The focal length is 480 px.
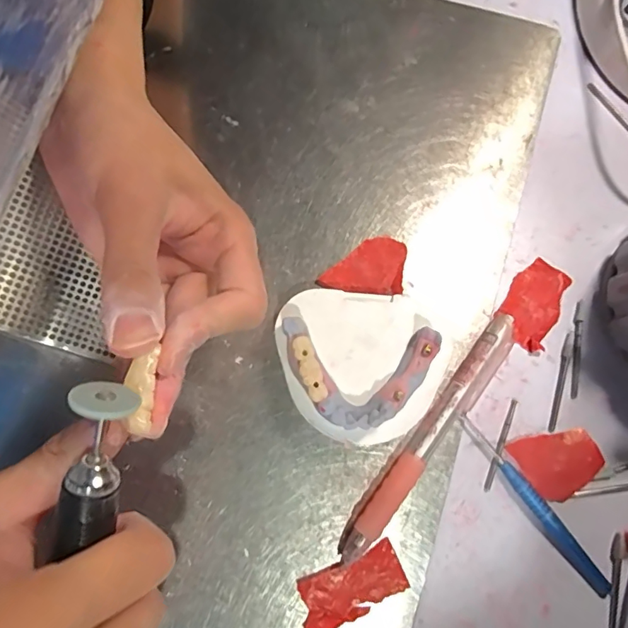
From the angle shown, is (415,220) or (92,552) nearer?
(92,552)

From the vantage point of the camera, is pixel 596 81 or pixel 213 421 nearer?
pixel 213 421

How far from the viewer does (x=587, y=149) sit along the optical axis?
257 millimetres

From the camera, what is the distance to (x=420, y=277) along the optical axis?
0.241 metres

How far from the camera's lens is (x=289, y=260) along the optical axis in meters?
0.242

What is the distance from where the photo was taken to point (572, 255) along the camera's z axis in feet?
0.801

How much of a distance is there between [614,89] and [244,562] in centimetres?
30.7

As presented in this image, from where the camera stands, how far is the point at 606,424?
0.751ft

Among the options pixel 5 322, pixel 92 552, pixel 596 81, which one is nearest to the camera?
pixel 92 552

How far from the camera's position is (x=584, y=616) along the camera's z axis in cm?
21.5

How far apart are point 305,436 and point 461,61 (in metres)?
0.216

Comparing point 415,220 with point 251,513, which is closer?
point 251,513

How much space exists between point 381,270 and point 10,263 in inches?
6.77

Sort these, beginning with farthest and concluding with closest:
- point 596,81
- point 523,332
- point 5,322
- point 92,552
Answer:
point 596,81 → point 523,332 → point 5,322 → point 92,552

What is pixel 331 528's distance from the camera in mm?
219

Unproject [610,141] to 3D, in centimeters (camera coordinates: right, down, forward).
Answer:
(15.9, -9.2, 25.7)

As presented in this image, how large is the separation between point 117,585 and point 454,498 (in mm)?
148

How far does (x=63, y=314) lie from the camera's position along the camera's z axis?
0.224m

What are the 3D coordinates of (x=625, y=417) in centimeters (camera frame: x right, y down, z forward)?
(14.9, 4.9, 22.9)

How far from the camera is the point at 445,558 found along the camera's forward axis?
21.8cm

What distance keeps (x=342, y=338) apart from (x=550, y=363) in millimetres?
104

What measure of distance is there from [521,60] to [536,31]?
23 millimetres

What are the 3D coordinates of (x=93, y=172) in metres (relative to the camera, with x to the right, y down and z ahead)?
(-0.078, -0.050, 0.169)
